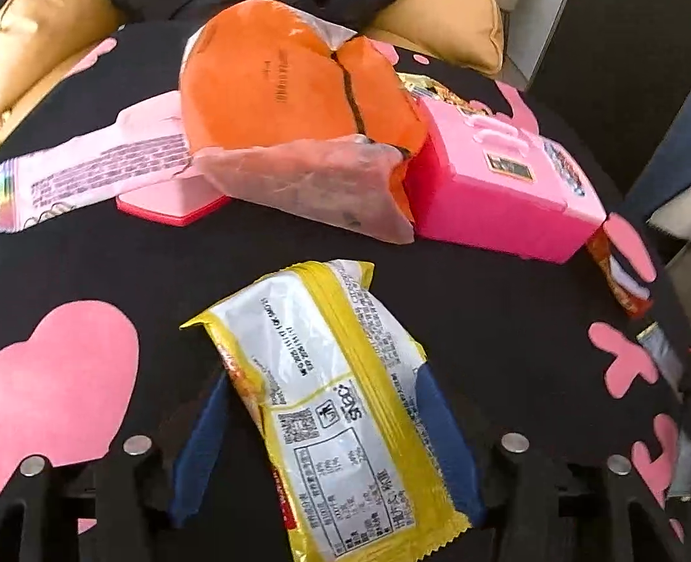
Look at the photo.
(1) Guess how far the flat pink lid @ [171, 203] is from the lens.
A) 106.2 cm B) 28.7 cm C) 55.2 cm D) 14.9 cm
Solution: D
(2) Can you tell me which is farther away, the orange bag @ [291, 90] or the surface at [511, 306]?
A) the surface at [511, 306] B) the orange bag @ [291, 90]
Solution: A
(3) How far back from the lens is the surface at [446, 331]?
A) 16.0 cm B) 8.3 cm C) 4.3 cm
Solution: A
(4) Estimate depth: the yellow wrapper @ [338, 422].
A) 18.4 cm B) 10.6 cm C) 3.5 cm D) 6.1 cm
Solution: B
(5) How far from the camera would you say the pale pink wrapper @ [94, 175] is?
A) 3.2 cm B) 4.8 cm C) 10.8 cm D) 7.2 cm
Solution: C
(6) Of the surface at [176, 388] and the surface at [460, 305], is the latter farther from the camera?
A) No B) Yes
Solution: B
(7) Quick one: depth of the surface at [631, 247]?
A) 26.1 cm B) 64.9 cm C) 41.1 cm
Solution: A
